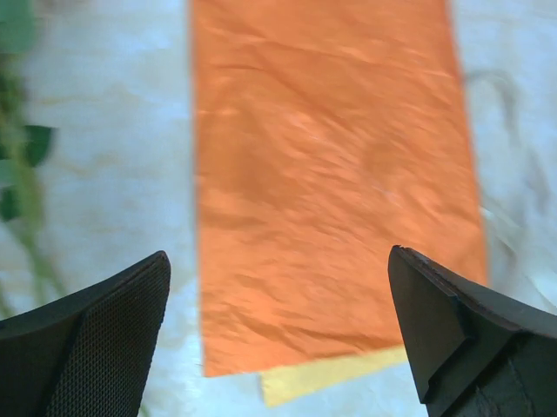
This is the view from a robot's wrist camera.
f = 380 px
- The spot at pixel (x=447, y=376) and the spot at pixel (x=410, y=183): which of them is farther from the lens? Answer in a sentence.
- The spot at pixel (x=410, y=183) is deeper.
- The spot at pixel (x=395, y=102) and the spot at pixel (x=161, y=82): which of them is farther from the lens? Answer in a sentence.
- The spot at pixel (x=395, y=102) is deeper.
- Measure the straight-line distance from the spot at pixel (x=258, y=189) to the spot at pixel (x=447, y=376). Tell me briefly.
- Roughly 249 millimetres in a straight line.
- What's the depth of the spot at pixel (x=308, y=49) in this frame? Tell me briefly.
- Somewhere near 357 millimetres.
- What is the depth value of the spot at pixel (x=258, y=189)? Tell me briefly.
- About 333 millimetres.
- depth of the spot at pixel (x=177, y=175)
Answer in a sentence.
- I'd estimate 321 millimetres.
